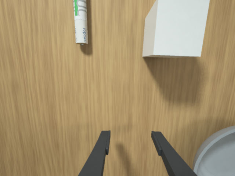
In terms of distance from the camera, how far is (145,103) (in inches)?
5.23

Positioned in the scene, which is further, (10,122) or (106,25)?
(10,122)

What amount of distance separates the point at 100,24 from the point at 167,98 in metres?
0.094

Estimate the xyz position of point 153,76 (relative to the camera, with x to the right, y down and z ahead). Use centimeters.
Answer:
(3.4, -1.2, 12.7)

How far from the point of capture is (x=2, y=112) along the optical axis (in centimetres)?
13.9

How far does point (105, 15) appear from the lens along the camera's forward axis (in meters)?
0.117

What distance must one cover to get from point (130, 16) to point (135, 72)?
50 mm

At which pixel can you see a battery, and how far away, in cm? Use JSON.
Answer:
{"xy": [80, 22], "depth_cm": 10.9}

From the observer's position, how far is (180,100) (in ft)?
0.431

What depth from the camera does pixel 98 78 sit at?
5.07 inches

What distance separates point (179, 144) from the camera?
14.1cm

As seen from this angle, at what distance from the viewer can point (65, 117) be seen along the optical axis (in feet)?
0.453

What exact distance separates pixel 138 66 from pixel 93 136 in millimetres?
88

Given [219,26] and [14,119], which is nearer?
[219,26]

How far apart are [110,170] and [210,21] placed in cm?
18.1

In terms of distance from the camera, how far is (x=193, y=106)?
13.2cm

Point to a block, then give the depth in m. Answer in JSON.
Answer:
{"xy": [175, 28], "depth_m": 0.078}

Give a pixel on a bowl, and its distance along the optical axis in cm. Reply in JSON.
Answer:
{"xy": [216, 154], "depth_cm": 13.8}

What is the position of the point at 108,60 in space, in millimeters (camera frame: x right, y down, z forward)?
(-9, -26, 125)
